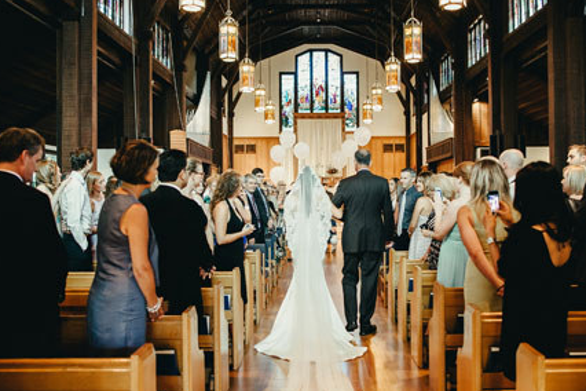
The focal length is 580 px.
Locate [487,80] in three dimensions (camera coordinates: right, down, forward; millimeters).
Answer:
(4547, -2683, 13390)

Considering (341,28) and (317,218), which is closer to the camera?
(317,218)

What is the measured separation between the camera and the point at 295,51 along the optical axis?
77.4 ft

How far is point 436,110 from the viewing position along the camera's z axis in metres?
17.8

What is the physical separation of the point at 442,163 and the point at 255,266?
13.2 m

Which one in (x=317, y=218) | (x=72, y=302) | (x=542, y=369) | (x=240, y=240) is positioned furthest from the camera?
(x=240, y=240)

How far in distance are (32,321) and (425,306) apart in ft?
9.49

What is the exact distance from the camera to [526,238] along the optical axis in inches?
89.0

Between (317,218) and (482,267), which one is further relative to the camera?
(317,218)

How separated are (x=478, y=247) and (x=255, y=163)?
21035 mm

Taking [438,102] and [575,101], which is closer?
[575,101]

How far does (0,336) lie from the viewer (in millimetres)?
2329

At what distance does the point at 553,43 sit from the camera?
28.7 ft

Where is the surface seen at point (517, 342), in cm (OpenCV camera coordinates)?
(92, 60, 238)

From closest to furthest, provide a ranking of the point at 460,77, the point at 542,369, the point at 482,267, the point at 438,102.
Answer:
1. the point at 542,369
2. the point at 482,267
3. the point at 460,77
4. the point at 438,102

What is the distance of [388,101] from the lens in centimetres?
2355

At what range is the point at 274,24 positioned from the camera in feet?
66.5

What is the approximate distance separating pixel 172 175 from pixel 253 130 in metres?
20.5

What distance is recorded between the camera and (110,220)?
240cm

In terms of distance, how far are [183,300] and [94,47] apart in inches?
262

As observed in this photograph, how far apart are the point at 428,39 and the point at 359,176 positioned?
14.5m

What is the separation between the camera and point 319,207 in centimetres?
436

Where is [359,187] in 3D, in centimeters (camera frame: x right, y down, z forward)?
(59, -7, 514)
